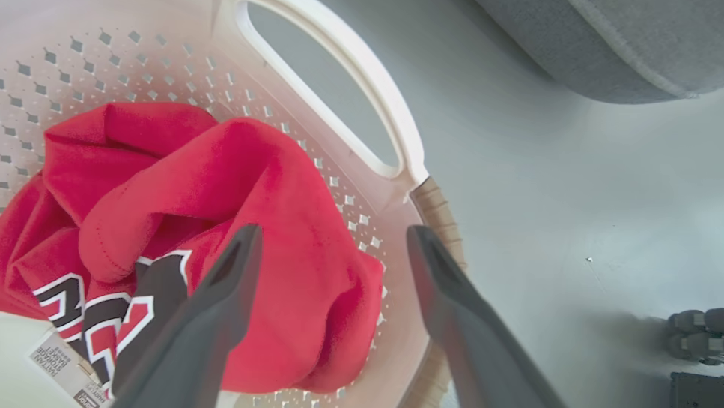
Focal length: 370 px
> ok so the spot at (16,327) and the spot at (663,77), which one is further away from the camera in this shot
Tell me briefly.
The spot at (663,77), I'd say.
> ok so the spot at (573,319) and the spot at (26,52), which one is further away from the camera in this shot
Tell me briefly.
The spot at (573,319), I'd say.
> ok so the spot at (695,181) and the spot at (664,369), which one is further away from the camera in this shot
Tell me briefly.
The spot at (695,181), I'd say.
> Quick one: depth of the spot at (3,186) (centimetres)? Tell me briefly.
Depth: 18.7 cm.
